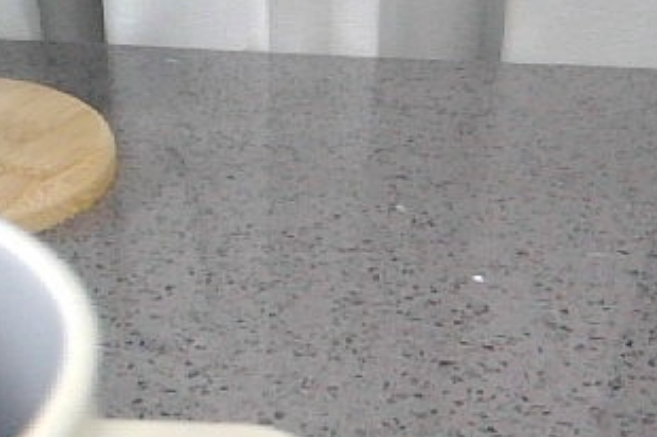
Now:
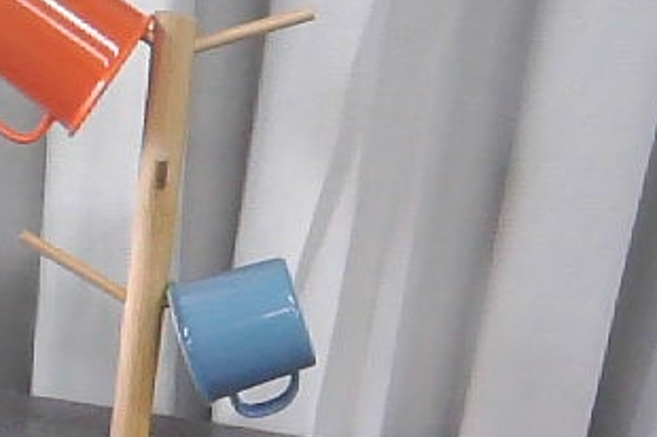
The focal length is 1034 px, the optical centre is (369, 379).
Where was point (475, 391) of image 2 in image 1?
out of view
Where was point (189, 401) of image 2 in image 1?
[64, 16]
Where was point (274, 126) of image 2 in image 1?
out of view
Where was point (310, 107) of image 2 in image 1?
out of view
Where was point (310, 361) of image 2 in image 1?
out of view
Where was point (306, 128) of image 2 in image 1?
out of view
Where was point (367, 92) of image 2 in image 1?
out of view
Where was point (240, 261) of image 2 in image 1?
out of view
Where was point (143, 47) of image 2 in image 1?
out of view
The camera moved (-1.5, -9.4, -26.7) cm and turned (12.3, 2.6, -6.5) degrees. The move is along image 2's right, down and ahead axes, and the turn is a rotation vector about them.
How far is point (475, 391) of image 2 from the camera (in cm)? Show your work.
Same point in image 1: out of view, so can't triangulate
Depth ≈ 75.5 cm
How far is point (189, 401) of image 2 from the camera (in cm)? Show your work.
Same point in image 1: (64, 16)
Lens distortion: small
Corrected for the turn = (64, 16) rotated by (-12.3, -2.6, 6.5) degrees = (59, 215)
Parallax in y = 215 − 401 = -186 px
Pixels from centre = 215 − 379 = -164 px
Depth = (focal length × move down − pixels from centre × move ahead) ÷ parallax = (1034 × (-9.4) − (-164) × (-26.7)) ÷ (-186) = (-9719.6 − 4378.8) ÷ (-186) = -14098.4 ÷ (-186) = 75.8 cm
